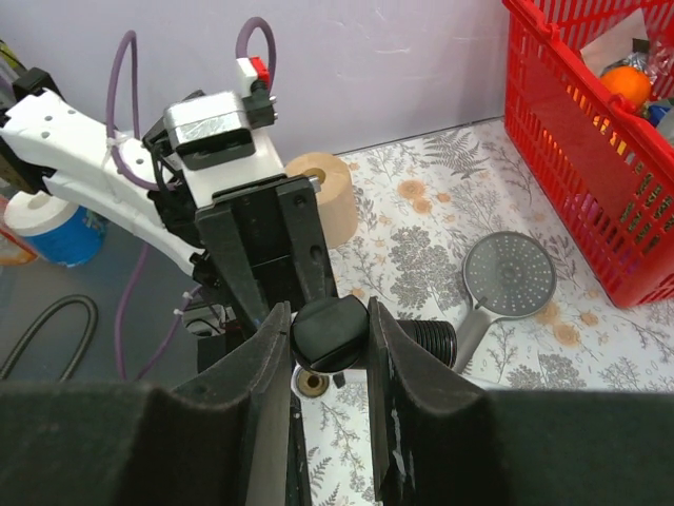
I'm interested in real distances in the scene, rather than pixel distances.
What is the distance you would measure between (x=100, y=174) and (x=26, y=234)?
13.77 inches

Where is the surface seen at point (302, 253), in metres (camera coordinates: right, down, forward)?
(-0.021, -0.002, 0.251)

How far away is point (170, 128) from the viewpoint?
0.21 metres

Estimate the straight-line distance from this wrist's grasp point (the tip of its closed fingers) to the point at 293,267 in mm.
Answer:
137

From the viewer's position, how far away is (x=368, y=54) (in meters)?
0.68

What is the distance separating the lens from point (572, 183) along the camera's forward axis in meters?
0.55

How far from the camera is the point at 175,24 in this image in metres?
0.59

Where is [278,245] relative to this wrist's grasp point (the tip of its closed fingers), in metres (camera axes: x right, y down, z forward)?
(-0.037, -0.027, 0.123)

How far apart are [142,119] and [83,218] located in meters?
0.19

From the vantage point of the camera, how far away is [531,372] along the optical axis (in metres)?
0.50

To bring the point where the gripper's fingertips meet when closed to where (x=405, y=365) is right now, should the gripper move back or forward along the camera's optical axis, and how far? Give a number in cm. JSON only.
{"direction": "back", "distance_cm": 6.1}

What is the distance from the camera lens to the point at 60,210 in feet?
2.12

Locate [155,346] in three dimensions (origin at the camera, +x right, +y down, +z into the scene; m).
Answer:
(-0.266, 0.130, 0.602)

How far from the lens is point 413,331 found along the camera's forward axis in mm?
158

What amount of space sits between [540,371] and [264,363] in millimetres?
501

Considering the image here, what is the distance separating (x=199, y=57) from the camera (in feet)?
2.08

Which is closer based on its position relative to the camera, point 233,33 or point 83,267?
point 233,33

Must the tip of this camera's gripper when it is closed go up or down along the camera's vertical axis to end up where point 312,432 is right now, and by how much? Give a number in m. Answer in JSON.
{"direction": "down", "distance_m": 0.194}

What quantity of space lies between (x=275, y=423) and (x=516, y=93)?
68.8 centimetres

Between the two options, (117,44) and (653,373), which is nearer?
(653,373)

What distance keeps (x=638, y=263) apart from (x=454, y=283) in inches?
8.52

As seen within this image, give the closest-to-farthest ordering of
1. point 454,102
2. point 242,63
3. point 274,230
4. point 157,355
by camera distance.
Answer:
1. point 242,63
2. point 274,230
3. point 157,355
4. point 454,102

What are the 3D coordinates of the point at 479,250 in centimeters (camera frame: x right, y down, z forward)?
(19.3, -1.0, 56.0)

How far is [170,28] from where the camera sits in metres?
0.59

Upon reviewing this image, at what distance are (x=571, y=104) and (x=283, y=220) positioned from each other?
426 millimetres

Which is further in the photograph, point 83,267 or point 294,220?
point 83,267

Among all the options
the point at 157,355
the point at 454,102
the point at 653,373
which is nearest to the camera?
the point at 653,373
